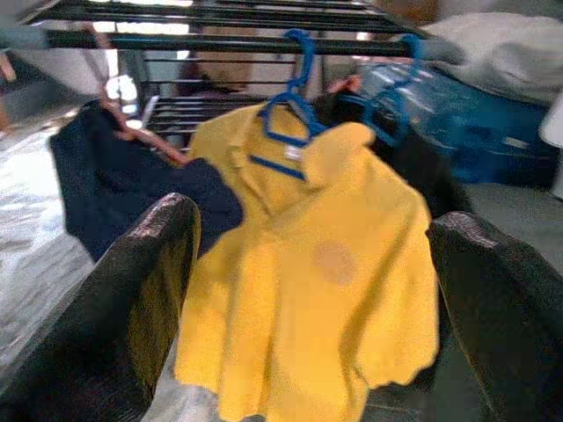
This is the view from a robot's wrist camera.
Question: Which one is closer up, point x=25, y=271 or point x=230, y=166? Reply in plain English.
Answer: From the camera's viewpoint, the closer of point x=25, y=271 and point x=230, y=166 is point x=230, y=166.

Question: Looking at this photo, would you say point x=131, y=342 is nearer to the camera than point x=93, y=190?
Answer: Yes

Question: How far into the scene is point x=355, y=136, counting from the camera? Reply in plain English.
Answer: In camera coordinates, point x=355, y=136 has a depth of 14.7 in.

